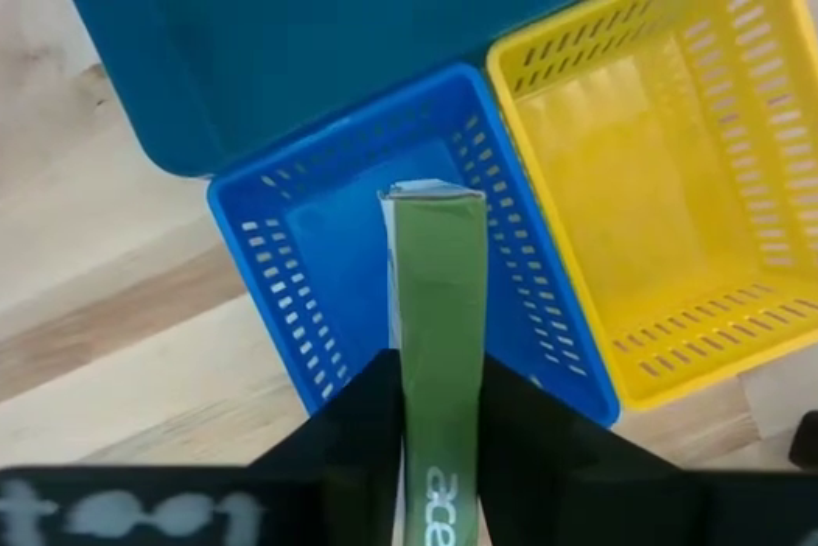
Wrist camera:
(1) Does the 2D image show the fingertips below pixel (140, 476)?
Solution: no
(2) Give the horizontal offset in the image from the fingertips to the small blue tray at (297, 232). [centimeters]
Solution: left: 5.7 cm
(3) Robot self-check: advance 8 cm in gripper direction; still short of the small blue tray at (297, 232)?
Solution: yes
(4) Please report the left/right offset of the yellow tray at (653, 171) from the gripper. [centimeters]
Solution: right: 11.7 cm
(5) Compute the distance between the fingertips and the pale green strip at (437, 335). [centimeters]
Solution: about 3.0 cm
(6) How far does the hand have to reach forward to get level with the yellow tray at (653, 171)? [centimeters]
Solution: about 15.2 cm
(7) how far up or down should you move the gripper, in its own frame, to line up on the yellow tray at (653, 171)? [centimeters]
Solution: up: 2.4 cm
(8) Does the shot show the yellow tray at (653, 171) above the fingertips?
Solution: yes
